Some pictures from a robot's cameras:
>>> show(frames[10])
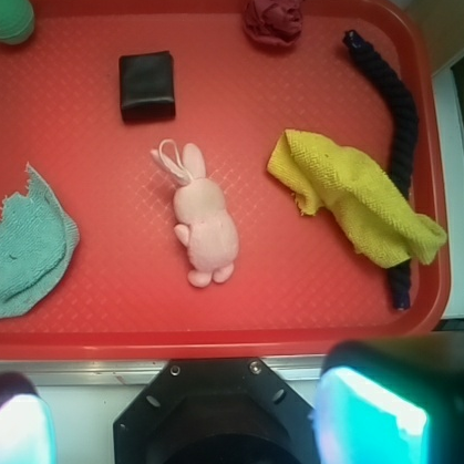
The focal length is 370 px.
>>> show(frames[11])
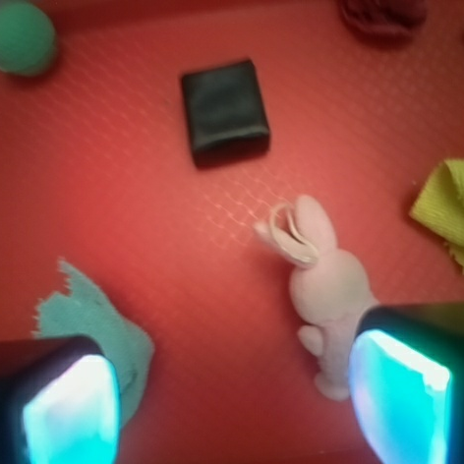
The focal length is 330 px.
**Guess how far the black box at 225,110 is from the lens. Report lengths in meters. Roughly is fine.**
~0.17 meters

